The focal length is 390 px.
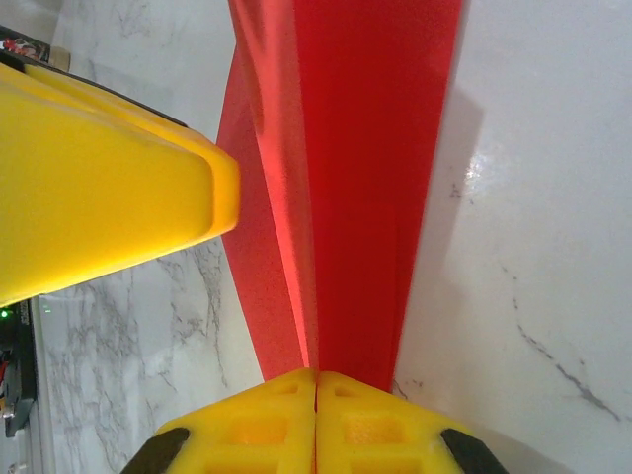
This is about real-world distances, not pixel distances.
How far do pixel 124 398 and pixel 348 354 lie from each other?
15.3 centimetres

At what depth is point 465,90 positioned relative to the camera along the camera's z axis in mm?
83

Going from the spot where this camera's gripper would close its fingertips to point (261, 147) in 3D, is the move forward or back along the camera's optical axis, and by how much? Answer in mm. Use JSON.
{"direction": "forward", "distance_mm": 37}

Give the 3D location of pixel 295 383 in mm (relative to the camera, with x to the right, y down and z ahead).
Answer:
(-4, 30, 81)

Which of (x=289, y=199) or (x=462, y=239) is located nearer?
(x=462, y=239)

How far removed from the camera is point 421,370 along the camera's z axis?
8.4cm

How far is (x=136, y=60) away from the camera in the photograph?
0.24 m

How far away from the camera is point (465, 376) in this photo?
0.253ft

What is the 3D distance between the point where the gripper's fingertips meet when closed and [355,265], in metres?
0.03

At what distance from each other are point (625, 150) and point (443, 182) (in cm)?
3.2

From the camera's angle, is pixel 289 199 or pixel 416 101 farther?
pixel 289 199

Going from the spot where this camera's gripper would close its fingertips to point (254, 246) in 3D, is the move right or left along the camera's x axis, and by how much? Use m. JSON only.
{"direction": "left", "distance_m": 0.021}

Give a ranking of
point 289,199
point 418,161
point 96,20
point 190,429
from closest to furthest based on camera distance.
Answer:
1. point 190,429
2. point 418,161
3. point 289,199
4. point 96,20

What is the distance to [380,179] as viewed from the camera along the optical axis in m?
0.09

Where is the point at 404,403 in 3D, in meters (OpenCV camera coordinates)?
(0.017, 0.031, 0.073)

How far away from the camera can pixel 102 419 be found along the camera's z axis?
0.699 ft

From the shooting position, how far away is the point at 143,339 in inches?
7.29

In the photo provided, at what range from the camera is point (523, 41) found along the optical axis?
76mm

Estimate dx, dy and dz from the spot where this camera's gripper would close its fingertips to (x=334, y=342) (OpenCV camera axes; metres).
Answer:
(0.004, -0.011, 0.003)

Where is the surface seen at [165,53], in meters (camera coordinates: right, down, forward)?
(-0.080, -0.099, 0.205)

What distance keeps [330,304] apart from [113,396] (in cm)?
16.9

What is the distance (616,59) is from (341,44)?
62 mm

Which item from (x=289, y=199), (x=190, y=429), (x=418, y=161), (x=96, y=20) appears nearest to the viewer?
(x=190, y=429)

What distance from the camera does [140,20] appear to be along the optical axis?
240mm

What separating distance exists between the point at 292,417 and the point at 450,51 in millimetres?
83

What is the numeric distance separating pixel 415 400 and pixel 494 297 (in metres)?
0.03

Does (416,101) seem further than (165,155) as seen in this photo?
Yes
